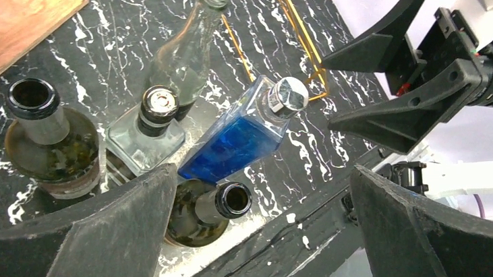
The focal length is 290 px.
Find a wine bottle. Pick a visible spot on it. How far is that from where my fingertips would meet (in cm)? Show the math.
Where the fingertips would meet: pixel (261, 168), depth: about 14.9 cm
Wine bottle: pixel (52, 137), depth: about 22.9 cm
Ahead = object depth - fingertip depth = 22.9 - 14.9 = 8.0 cm
Right of the fingertips: about -16.8 cm
Down from the fingertips: about -1.4 cm
Distance = sqrt(ahead^2 + right^2 + down^2) = sqrt(8.0^2 + (-16.8)^2 + (-1.4)^2) = 18.7 cm
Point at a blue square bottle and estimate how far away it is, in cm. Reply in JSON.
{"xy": [243, 137], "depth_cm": 30.2}
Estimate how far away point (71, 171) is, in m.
0.279
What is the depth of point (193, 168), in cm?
42.6
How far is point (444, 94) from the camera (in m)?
0.215
